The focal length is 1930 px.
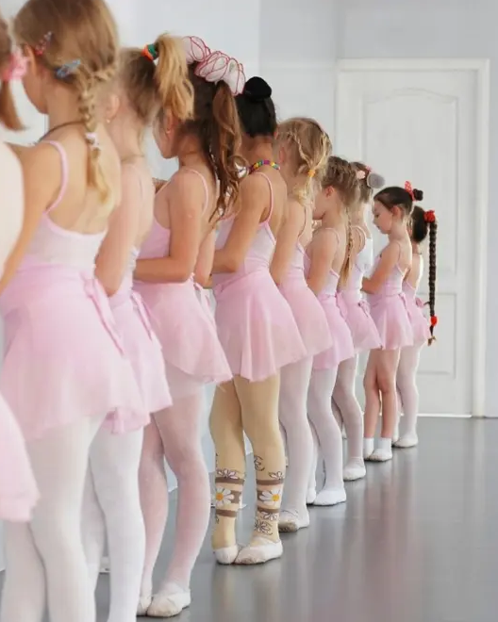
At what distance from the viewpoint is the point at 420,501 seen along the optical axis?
8.00m

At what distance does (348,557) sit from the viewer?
628 cm

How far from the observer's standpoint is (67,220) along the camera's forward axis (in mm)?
3515

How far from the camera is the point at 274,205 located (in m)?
6.00

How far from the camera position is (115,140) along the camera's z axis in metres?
4.41

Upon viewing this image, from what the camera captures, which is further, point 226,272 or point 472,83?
point 472,83

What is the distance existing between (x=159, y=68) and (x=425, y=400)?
9.61 meters

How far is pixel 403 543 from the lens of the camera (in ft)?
21.9

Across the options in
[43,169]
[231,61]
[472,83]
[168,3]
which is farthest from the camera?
[472,83]

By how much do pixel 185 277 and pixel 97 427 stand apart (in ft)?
4.20

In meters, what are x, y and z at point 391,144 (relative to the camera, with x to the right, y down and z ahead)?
(1.04, -1.21, 13.96)

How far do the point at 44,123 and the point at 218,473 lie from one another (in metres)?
1.27

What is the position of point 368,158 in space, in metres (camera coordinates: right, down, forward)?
(0.87, -1.11, 13.99)

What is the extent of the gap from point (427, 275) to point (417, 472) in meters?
4.51

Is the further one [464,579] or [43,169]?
[464,579]

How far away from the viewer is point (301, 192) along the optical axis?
262 inches

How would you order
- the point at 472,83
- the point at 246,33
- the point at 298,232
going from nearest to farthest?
1. the point at 298,232
2. the point at 246,33
3. the point at 472,83

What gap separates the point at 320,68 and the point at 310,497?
226 inches

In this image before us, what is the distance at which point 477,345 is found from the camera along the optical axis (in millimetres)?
13760

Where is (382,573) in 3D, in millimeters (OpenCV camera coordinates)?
(411, 809, 5935)

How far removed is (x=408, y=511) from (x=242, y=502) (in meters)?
0.72

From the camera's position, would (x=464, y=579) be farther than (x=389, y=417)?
No

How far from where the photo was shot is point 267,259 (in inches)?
243
